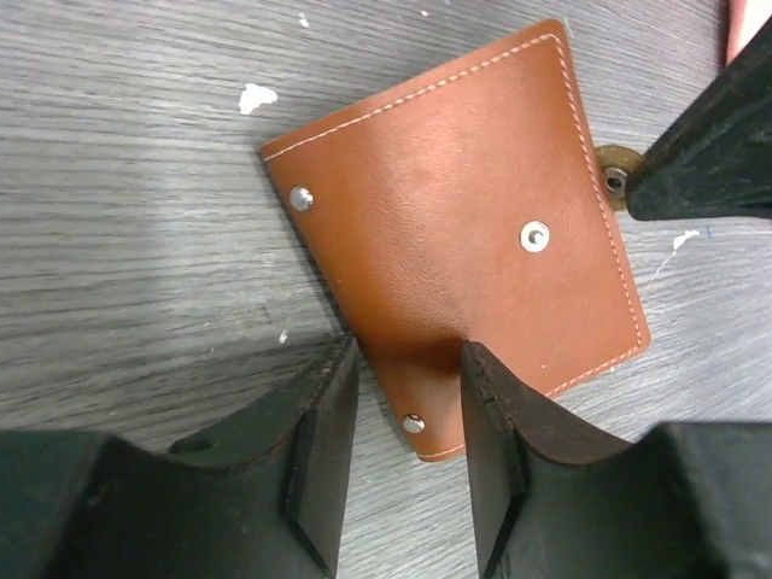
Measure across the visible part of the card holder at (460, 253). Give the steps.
Real span ≈ 8.1 cm
Edges: (340, 308), (606, 190)
Apparent span = √((606 - 340)² + (308 - 190)²) = 291 px
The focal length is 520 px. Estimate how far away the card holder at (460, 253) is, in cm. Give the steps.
Distance from the camera = focal length × real span / apparent span = 520 × 8.1 / 291 = 14.5 cm
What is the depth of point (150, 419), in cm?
12.1
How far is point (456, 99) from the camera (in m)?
0.131
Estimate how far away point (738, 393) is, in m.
0.322
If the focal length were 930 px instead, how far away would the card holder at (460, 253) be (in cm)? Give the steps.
Distance from the camera = focal length × real span / apparent span = 930 × 8.1 / 291 = 25.9 cm
